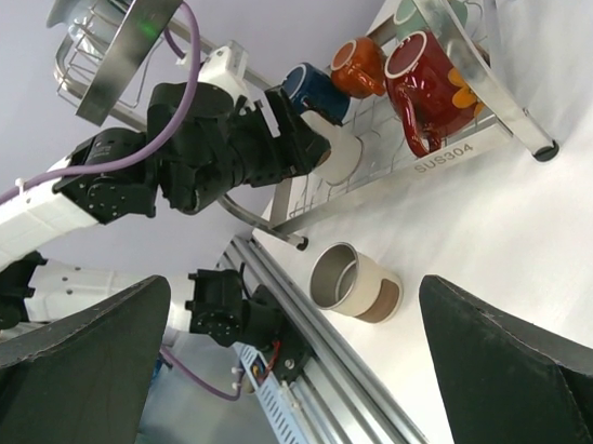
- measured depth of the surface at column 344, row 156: 56 cm
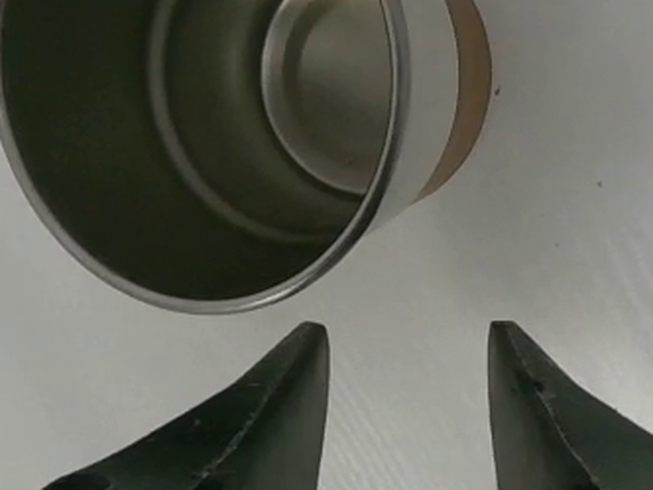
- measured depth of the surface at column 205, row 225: 17 cm
